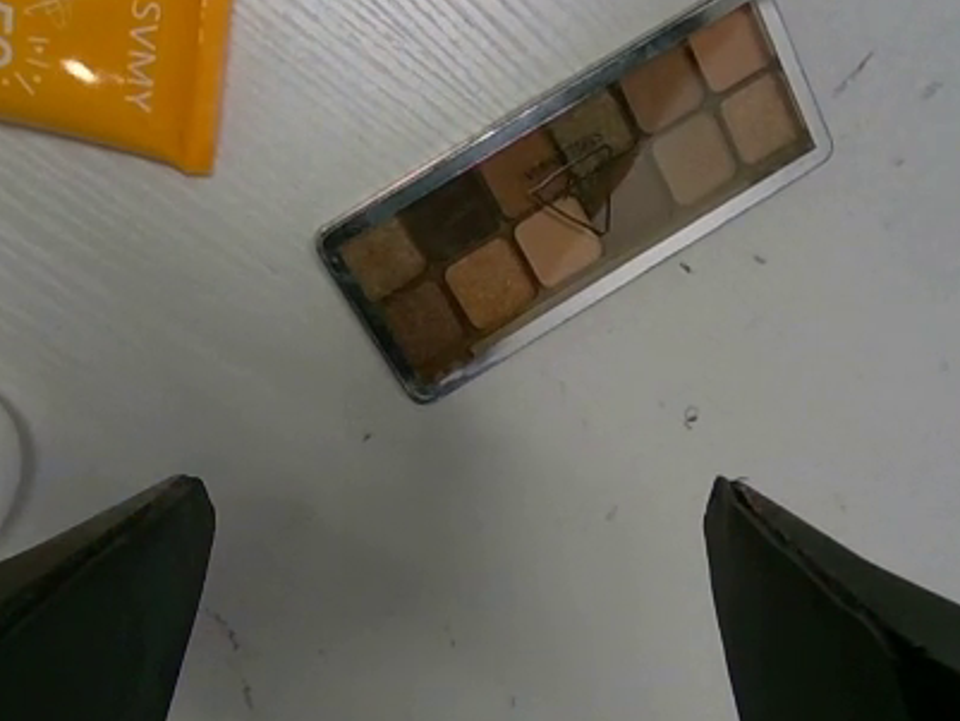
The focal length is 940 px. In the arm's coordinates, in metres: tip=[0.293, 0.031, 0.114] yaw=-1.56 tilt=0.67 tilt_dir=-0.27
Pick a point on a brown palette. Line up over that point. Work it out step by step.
Brown palette: pixel (456, 262)
Going straight down, the gripper lands at: (390, 366)
Error right in the image ≈ 0.017 m
Error up in the image ≈ 0.027 m
Image right, in the arm's axes = (cos(yaw), sin(yaw)) = (cos(-1.56), sin(-1.56)) = (0.011, -1.000)
Image up, in the arm's axes = (-sin(yaw), cos(yaw)) = (1.000, 0.011)
Move = error right * image right + error up * image up = 0.017 * (0.011, -1.000) + 0.027 * (1.000, 0.011) = (0.027, -0.017) m
New position = tip + move = (0.293, 0.031) + (0.027, -0.017) = (0.320, 0.014) m
Distance to move = sqrt(0.027^2 + (-0.017)^2) = 0.032 m
Lined up to begin with (within 0.02 m)? 0.032 >= 0.02, so no
